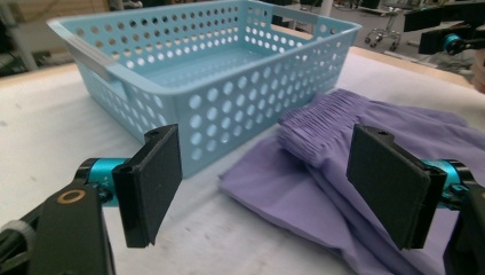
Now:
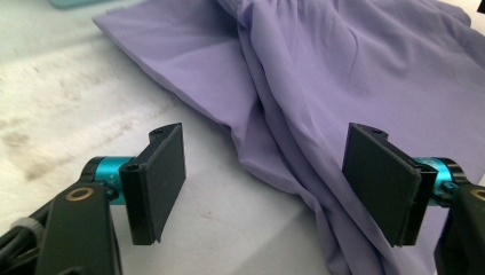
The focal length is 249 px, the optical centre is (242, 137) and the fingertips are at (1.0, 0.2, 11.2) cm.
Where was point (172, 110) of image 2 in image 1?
[286, 242]
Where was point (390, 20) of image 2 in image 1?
[409, 136]
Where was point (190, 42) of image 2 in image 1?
[281, 185]
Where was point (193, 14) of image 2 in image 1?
[272, 162]
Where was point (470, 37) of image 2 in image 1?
[474, 135]
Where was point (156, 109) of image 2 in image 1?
[275, 243]
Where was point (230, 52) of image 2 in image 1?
[311, 187]
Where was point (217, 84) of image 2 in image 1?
[316, 216]
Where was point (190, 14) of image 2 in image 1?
[270, 163]
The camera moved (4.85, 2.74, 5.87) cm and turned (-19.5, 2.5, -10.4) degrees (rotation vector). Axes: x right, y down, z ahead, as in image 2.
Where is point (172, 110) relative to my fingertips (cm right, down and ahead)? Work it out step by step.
Match in image 1: (286, 242)
Lens distortion: small
Corrected for the turn = (286, 242) rotated by (19.5, -2.5, 10.4) degrees = (261, 156)
Disparity in x = 261 - 172 = 89 px
Pixels from centre = 261 - 242 = 19 px
Depth = (focal length * move right - pixels from centre * move ahead) / disparity = (249 * 4.85 - 19 * 5.87) / 89 = (1207.65 - 111.53) / 89 = 1096.12 / 89 = 12.3 cm
Right of the camera = (x - centre x) * depth / focal length = (172 - 242) * 12.3 / 249 = -3.5 cm
Down from the camera = (y - centre y) * depth / focal length = (110 - 137) * 12.3 / 249 = -1.3 cm
From the fingertips = (right, down, depth) - fingertips = (-3.5, -1.3, 12.3) - (1.0, 0.2, 11.2) = (-4.5, -1.5, 1.1) cm
Between the fingers? no
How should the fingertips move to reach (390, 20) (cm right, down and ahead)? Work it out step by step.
Match in image 1: (409, 136)
Lens distortion: small
Corrected for the turn = (409, 136) rotated by (19.5, -2.5, 10.4) degrees = (405, 80)
Disparity in y = 80 - 20 = 60 px
Pixels from centre = 80 - 137 = -57 px
Depth = (focal length * move down - pixels from centre * move ahead) / disparity = (249 * 2.74 - (-57) * 5.87) / 60 = (682.26 - (-334.59)) / 60 = 1016.85 / 60 = 16.9 cm
Right of the camera = (x - centre x) * depth / focal length = (390 - 242) * 16.9 / 249 = 10.0 cm
Down from the camera = (y - centre y) * depth / focal length = (20 - 137) * 16.9 / 249 = -7.9 cm
From the fingertips = (right, down, depth) - fingertips = (10.0, -7.9, 16.9) - (1.0, 0.2, 11.2) = (9.0, -8.1, 5.7) cm
Between the fingers? no
